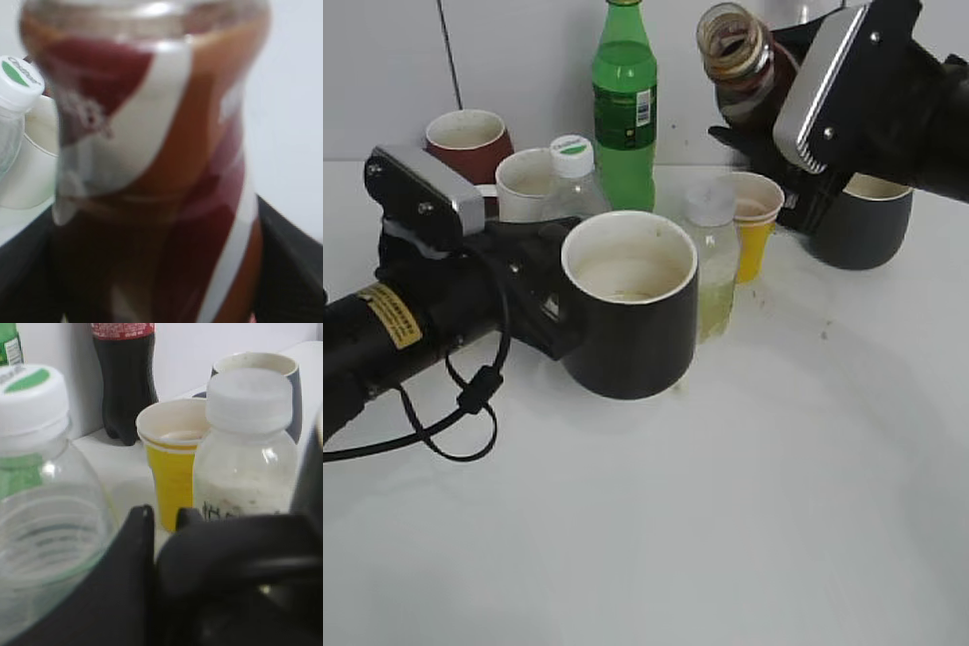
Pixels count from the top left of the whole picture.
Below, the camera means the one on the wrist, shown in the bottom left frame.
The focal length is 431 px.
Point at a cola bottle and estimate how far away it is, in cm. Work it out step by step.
Position in the image: (121, 342)
Edge pixels: (93, 338), (154, 333)
Size in pixels = √((154 - 93)² + (338 - 333)²) = 61 px
Real size ≈ 5.8 cm
Distance = focal length × real size / size in pixels = 431 × 5.8 / 61 = 41.0 cm
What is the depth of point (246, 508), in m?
0.20
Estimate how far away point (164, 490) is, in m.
0.30
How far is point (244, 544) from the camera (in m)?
0.07
